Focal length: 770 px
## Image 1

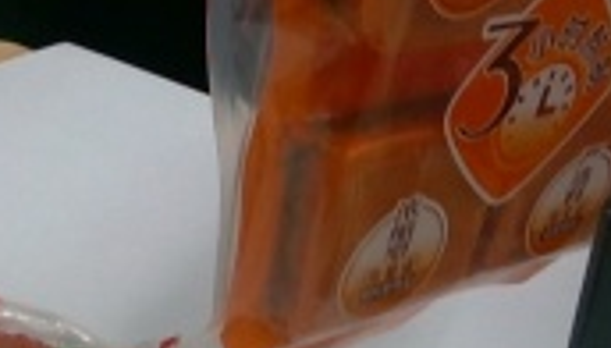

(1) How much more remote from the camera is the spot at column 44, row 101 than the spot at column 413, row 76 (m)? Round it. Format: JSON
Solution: {"value_m": 0.37}
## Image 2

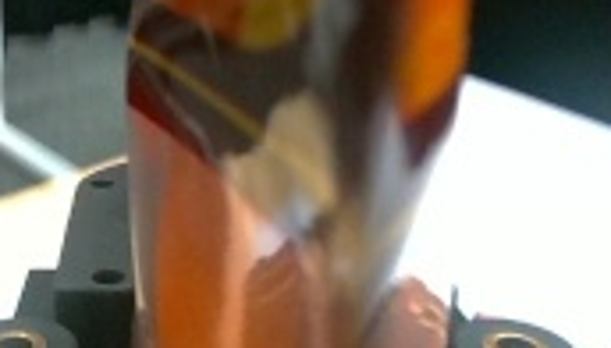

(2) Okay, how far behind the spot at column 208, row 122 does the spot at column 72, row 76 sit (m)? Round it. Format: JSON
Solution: {"value_m": 2.21}
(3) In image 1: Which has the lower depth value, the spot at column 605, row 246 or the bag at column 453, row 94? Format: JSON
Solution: {"value": "spot at column 605, row 246"}
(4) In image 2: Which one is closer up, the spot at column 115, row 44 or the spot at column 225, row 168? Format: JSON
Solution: {"value": "spot at column 225, row 168"}
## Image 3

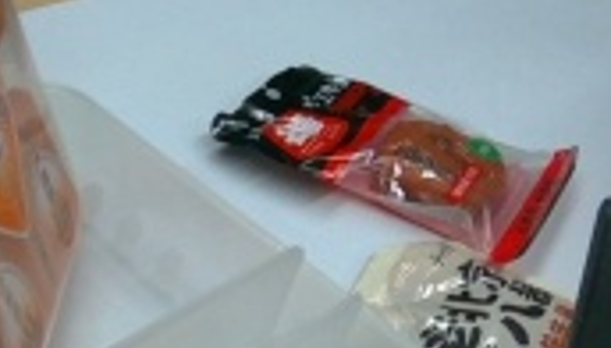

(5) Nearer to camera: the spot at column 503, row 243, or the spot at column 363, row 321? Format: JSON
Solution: {"value": "spot at column 363, row 321"}
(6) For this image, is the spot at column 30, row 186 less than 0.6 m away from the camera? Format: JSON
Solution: {"value": true}
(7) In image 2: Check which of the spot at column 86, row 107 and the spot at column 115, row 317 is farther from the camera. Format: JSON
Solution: {"value": "spot at column 86, row 107"}
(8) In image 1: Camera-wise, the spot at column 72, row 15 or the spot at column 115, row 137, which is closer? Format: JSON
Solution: {"value": "spot at column 115, row 137"}
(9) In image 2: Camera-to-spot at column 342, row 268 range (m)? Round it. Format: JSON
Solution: {"value_m": 0.06}
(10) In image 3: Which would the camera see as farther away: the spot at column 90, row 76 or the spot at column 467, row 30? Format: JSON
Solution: {"value": "spot at column 467, row 30"}
